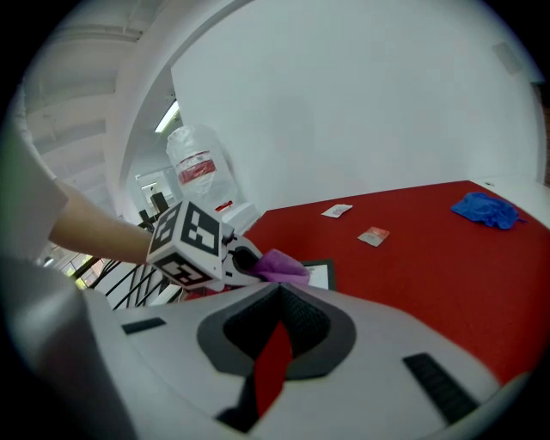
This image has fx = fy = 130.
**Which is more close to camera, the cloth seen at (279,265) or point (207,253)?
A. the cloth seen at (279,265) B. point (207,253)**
B

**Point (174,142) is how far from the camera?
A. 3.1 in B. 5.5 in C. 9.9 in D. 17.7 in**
D

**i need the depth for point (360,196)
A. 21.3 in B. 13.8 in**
A

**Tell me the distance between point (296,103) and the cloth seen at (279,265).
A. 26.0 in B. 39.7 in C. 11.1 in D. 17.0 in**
A

